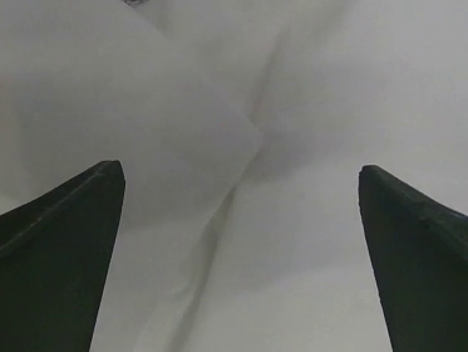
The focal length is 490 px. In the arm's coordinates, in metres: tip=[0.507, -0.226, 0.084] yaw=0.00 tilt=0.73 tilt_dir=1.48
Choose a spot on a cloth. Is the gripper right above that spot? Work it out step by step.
Cloth: at (18, 112)
Where the gripper would land: (231, 141)
Offset right in the picture ≈ -0.077 m
Offset up in the picture ≈ 0.015 m
Picture right, in the arm's axes = (cos(yaw), sin(yaw)) = (cos(0.00), sin(0.00)) = (1.000, 0.000)
Picture up, in the arm's axes = (-sin(yaw), cos(yaw)) = (0.000, 1.000)
Move = offset right · picture right + offset up · picture up = -0.077 · (1.000, 0.000) + 0.015 · (0.000, 1.000) = (-0.077, 0.015) m
Goal = tip + move = (0.507, -0.226) + (-0.077, 0.015) = (0.430, -0.211) m
Length of the move = √((-0.077)² + 0.015²) = 0.078 m
Lined up (within 0.02 m)? 0.078 ≥ 0.02, so no
